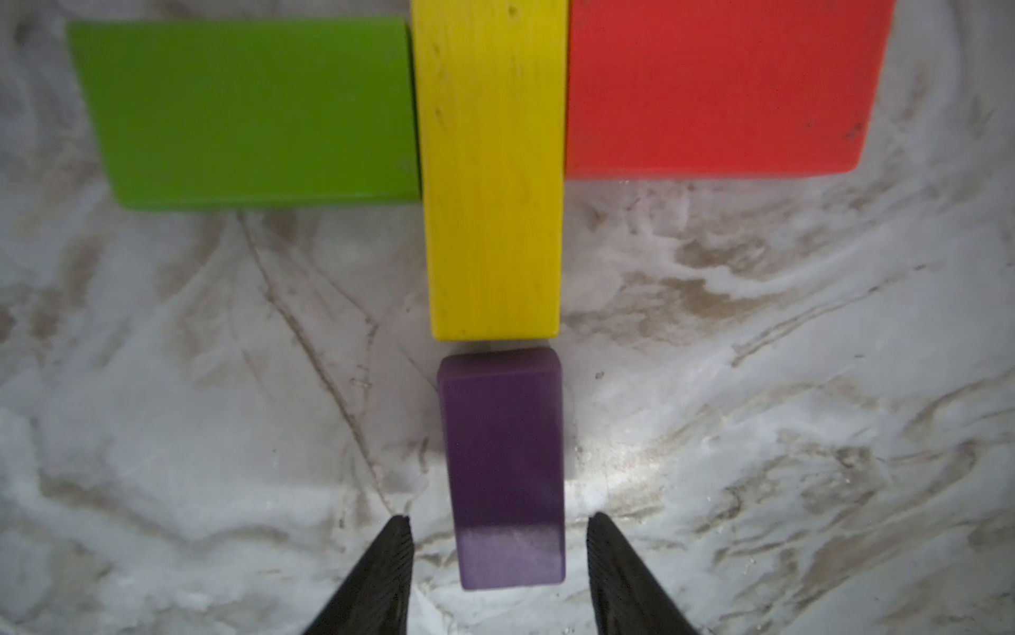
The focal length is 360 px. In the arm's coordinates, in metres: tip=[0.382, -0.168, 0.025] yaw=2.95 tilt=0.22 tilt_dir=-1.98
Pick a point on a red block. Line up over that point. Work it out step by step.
Red block: pixel (713, 89)
Spot straight below the gripper: (501, 531)
Error right in the picture ≈ 0.040 m
Error up in the picture ≈ 0.097 m
Picture right, in the arm's axes = (cos(yaw), sin(yaw)) = (cos(2.95), sin(2.95)) = (-0.982, 0.190)
Picture up, in the arm's axes = (-sin(yaw), cos(yaw)) = (-0.190, -0.982)
Move = error right × picture right + error up × picture up = 0.040 × (-0.982, 0.190) + 0.097 × (-0.190, -0.982) = (-0.058, -0.088) m
New position = tip + move = (0.382, -0.168) + (-0.058, -0.088) = (0.324, -0.256) m
Length of the move = √((-0.058)² + (-0.088)²) = 0.105 m
Lined up before the move (within 0.02 m)? 0.105 ≥ 0.02, so no
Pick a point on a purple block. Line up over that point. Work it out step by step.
Purple block: pixel (503, 466)
Spot straight below the gripper: (501, 531)
Error right in the picture ≈ 0.000 m
Error up in the picture ≈ 0.020 m
Picture right, in the arm's axes = (cos(yaw), sin(yaw)) = (cos(2.95), sin(2.95)) = (-0.982, 0.190)
Picture up, in the arm's axes = (-sin(yaw), cos(yaw)) = (-0.190, -0.982)
Move = error right × picture right + error up × picture up = 0.000 × (-0.982, 0.190) + 0.020 × (-0.190, -0.982) = (-0.004, -0.020) m
New position = tip + move = (0.382, -0.168) + (-0.004, -0.020) = (0.378, -0.188) m
Length of the move = √((-0.004)² + (-0.020)²) = 0.02040 m
Lined up before the move (within 0.02 m)? 0.02040 ≥ 0.02, so no
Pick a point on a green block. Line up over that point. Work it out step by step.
Green block: pixel (248, 112)
Spot straight below the gripper: (501, 531)
Error right in the picture ≈ -0.048 m
Error up in the picture ≈ 0.094 m
Picture right, in the arm's axes = (cos(yaw), sin(yaw)) = (cos(2.95), sin(2.95)) = (-0.982, 0.190)
Picture up, in the arm's axes = (-sin(yaw), cos(yaw)) = (-0.190, -0.982)
Move = error right × picture right + error up × picture up = -0.048 × (-0.982, 0.190) + 0.094 × (-0.190, -0.982) = (0.029, -0.101) m
New position = tip + move = (0.382, -0.168) + (0.029, -0.101) = (0.411, -0.269) m
Length of the move = √(0.029² + (-0.101)²) = 0.105 m
Lined up before the move (within 0.02 m)? 0.105 ≥ 0.02, so no
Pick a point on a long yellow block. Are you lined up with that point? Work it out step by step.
Long yellow block: pixel (492, 165)
Spot straight below the gripper: (501, 531)
Error right in the picture ≈ -0.002 m
Error up in the picture ≈ 0.084 m
Picture right, in the arm's axes = (cos(yaw), sin(yaw)) = (cos(2.95), sin(2.95)) = (-0.982, 0.190)
Picture up, in the arm's axes = (-sin(yaw), cos(yaw)) = (-0.190, -0.982)
Move = error right × picture right + error up × picture up = -0.002 × (-0.982, 0.190) + 0.084 × (-0.190, -0.982) = (-0.014, -0.083) m
New position = tip + move = (0.382, -0.168) + (-0.014, -0.083) = (0.368, -0.251) m
Length of the move = √((-0.014)² + (-0.083)²) = 0.084 m
Lined up (within 0.02 m)? 0.084 ≥ 0.02, so no
